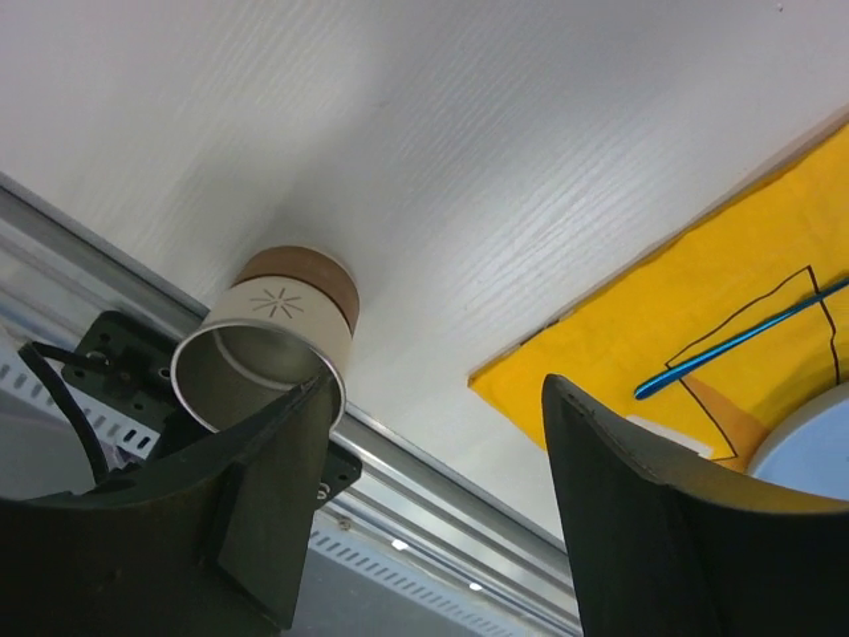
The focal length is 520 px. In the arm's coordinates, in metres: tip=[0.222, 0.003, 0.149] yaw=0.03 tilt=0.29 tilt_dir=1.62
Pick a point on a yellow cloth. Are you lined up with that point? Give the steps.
Yellow cloth: pixel (767, 251)
Spot straight below the gripper: (439, 209)
Error right in the picture ≈ 0.170 m
Error up in the picture ≈ -0.021 m
Picture right, in the arm's axes = (cos(yaw), sin(yaw)) = (cos(0.03), sin(0.03)) = (1.000, 0.030)
Picture up, in the arm's axes = (-sin(yaw), cos(yaw)) = (-0.030, 1.000)
Move = error right * picture right + error up * picture up = 0.170 * (1.000, 0.030) + (-0.021) * (-0.030, 1.000) = (0.171, -0.016) m
New position = tip + move = (0.222, 0.003) + (0.171, -0.016) = (0.393, -0.013) m
Length of the move = sqrt(0.171^2 + (-0.016)^2) = 0.172 m
Lined up (within 0.02 m)? 0.172 >= 0.02, so no
